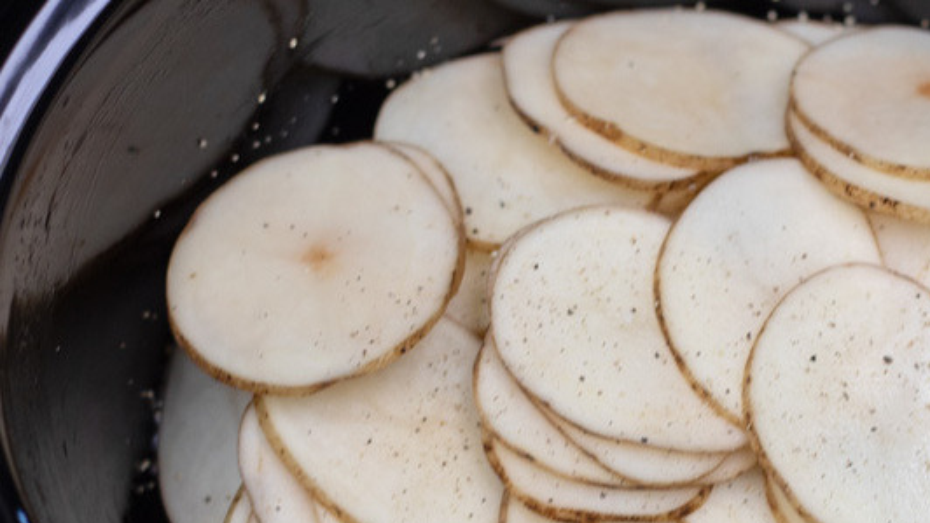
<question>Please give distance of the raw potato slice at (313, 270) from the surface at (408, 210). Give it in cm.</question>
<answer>Approx. 2.7 cm</answer>
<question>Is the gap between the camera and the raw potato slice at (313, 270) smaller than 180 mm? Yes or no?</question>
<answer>No</answer>
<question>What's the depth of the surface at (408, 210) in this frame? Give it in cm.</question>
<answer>Approx. 44.6 cm</answer>
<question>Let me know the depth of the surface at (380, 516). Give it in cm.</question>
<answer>Approx. 42.1 cm</answer>
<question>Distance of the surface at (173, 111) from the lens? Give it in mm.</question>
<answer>Approx. 443 mm</answer>
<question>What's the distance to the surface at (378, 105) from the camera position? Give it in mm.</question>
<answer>Approx. 496 mm</answer>
